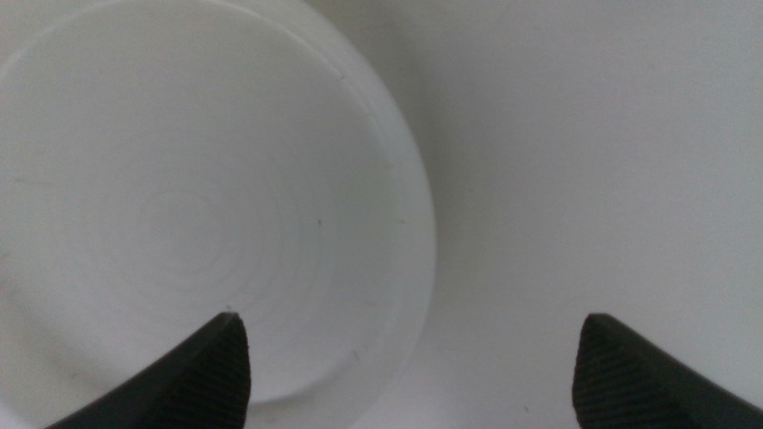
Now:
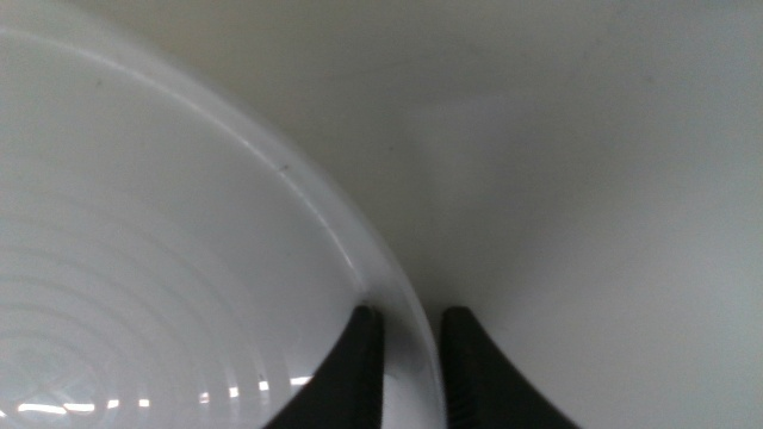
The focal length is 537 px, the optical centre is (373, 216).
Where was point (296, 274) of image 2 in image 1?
[350, 166]
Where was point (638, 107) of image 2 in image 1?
[541, 65]
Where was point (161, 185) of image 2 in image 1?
[279, 109]
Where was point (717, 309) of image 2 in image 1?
[605, 194]
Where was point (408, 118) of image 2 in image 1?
[416, 70]
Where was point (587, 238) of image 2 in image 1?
[520, 145]
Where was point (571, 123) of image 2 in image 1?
[505, 74]
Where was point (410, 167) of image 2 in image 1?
[417, 99]
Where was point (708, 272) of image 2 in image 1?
[596, 168]
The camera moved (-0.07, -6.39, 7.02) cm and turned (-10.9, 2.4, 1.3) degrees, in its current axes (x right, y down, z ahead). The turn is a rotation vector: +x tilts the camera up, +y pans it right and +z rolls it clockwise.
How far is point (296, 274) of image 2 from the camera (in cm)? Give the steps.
Same point in image 1: (350, 166)
Lens distortion: small
Corrected for the turn = (350, 166) rotated by (10.9, -2.4, -1.3) degrees = (324, 60)
Shift in y = 60 - 274 = -214 px
Pixels from centre = 60 - 216 = -156 px
Depth = (focal length * move down - pixels from centre * move ahead) / shift = (537 * (-6.39) - (-156) * 7.02) / (-214) = (-3431.43 - (-1095.12)) / (-214) = -2336.31 / (-214) = 10.9 cm
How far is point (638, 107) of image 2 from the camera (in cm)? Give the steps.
Same point in image 1: (541, 65)
Lens distortion: small
Corrected for the turn = (541, 65) rotated by (10.9, -2.4, -1.3) degrees = (524, -54)
Shift in y = -54 - 107 = -161 px
Pixels from centre = -54 - 216 = -270 px
Depth = (focal length * move down - pixels from centre * move ahead) / shift = (537 * (-6.39) - (-270) * 7.02) / (-161) = (-3431.43 - (-1895.4)) / (-161) = -1536.03 / (-161) = 9.5 cm
